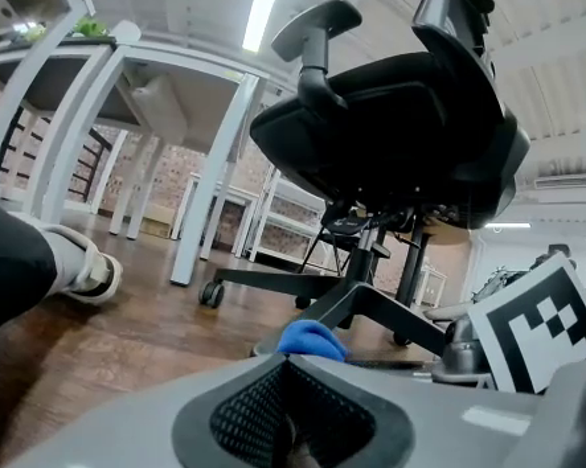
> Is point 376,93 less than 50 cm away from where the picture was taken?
yes
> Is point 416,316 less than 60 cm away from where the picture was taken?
yes
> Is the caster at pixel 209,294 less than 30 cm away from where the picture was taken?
no
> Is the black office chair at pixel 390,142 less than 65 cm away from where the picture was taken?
yes
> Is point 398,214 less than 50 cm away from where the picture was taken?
yes
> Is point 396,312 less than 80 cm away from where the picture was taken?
yes
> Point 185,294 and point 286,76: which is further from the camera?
point 286,76
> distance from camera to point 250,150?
approx. 287 cm
